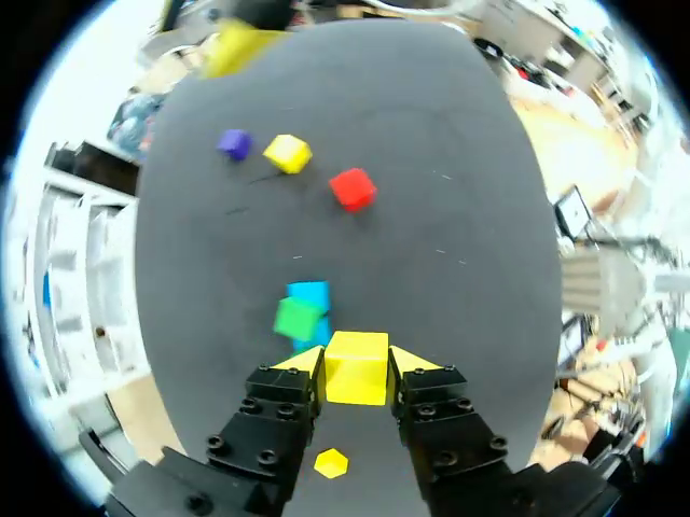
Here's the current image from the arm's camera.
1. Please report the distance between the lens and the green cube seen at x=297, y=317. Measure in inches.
Somewhere near 7.1 inches.
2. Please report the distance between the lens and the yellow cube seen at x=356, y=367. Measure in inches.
Somewhere near 3.8 inches.
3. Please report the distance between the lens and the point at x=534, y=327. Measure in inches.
Somewhere near 8.8 inches.
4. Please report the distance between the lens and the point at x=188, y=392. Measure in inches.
Somewhere near 9.6 inches.
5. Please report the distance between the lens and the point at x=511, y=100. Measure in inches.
Somewhere near 9.4 inches.
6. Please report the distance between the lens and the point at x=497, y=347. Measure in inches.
Somewhere near 8.9 inches.
